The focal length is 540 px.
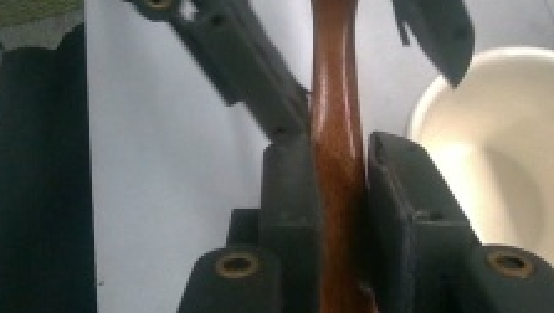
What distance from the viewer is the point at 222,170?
0.22m

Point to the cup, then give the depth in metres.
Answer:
(535, 160), 0.182 metres

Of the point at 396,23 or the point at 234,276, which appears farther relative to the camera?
the point at 396,23

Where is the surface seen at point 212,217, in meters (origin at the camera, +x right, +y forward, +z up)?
(-0.025, 0.210, -0.023)

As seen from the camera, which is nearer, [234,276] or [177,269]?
[234,276]

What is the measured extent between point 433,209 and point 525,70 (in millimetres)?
95

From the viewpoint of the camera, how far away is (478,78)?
0.15 meters

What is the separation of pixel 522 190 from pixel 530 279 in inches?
5.52

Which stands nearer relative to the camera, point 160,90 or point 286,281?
point 286,281

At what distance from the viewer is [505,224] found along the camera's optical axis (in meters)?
0.19

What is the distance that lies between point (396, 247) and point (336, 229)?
0.051ft

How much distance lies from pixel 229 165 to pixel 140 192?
0.121 feet

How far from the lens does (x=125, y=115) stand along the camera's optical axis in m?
0.23

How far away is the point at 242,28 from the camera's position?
0.11 metres

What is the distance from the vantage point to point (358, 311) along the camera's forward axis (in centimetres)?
8.6

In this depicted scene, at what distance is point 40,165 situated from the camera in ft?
0.98

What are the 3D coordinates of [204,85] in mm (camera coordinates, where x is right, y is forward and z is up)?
(-30, 229, 30)

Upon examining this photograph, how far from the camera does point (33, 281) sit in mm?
271
